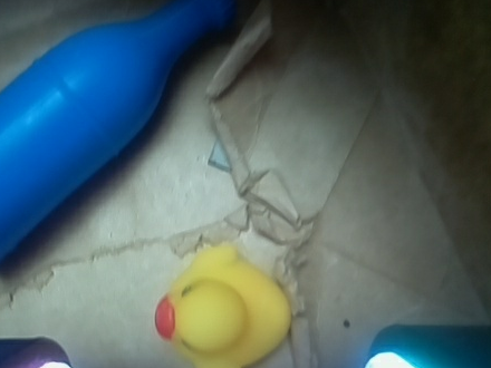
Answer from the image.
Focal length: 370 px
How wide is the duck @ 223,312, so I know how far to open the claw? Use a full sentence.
The width of the duck @ 223,312 is 1.3 inches.
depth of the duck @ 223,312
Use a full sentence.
The duck @ 223,312 appears at a camera distance of 3.6 inches.
